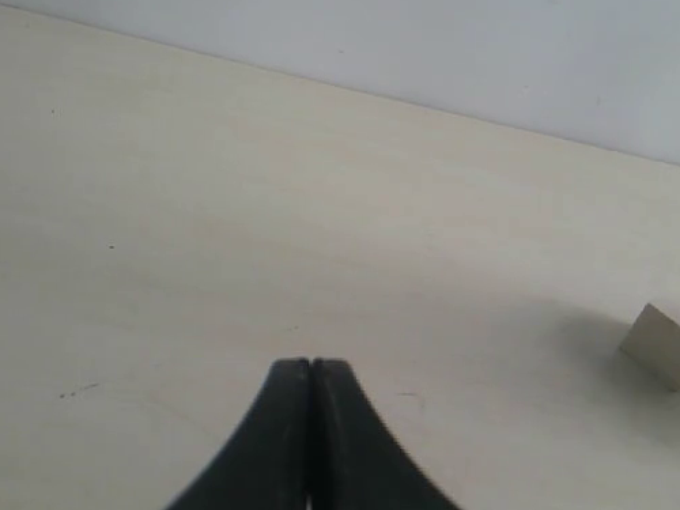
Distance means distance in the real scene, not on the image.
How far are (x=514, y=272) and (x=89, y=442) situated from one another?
302mm

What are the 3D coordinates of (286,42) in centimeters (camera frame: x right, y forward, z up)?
(-5.3, 65.0, 20.8)

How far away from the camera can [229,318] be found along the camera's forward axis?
1.256 feet

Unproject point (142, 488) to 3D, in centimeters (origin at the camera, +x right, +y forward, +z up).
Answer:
(-8.6, 29.3, -10.1)

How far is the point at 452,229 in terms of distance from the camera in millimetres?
505

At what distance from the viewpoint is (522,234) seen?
0.518 m

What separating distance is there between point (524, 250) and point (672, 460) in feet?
0.578

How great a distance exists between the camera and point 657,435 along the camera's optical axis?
38.3 cm

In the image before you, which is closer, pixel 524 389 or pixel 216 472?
pixel 216 472

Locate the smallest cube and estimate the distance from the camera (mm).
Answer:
(679,343), 406 mm

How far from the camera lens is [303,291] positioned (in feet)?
1.358

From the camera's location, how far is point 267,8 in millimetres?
631

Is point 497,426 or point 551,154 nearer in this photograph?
point 497,426

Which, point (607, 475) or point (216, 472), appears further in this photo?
point (607, 475)

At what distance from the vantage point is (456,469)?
1.102ft

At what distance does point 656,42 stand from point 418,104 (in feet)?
0.707

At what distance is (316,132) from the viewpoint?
58.1 cm

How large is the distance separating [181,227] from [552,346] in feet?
0.812
